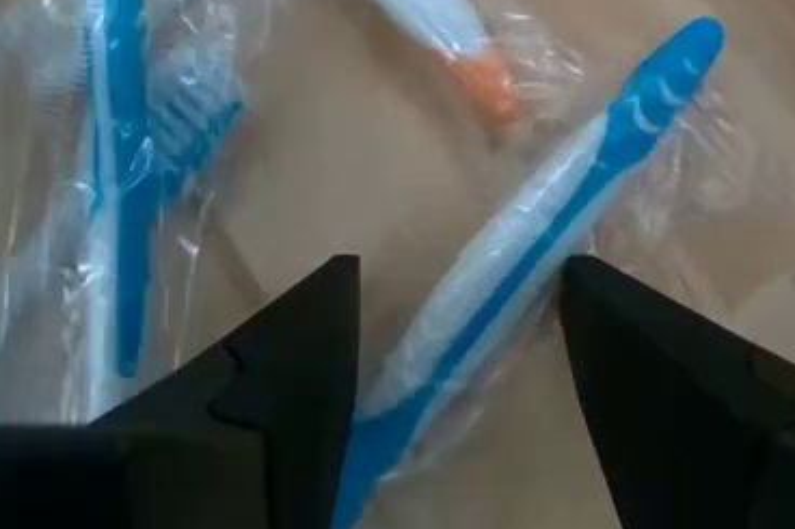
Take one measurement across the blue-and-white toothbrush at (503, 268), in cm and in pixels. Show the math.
Actual span ≈ 1.3 cm
Edges: (469, 242), (539, 296)
Span in the image = √((539 - 469)² + (296 - 242)²) = 88 px
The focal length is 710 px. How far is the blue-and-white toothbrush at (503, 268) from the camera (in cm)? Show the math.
Distance = focal length · actual span / span in the image = 710 · 1.3 / 88 = 10.5 cm
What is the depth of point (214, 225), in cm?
11.5
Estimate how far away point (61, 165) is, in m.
0.109
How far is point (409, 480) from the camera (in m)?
0.107
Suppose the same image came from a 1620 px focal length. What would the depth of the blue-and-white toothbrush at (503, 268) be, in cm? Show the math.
Distance = focal length · actual span / span in the image = 1620 · 1.3 / 88 = 23.9 cm
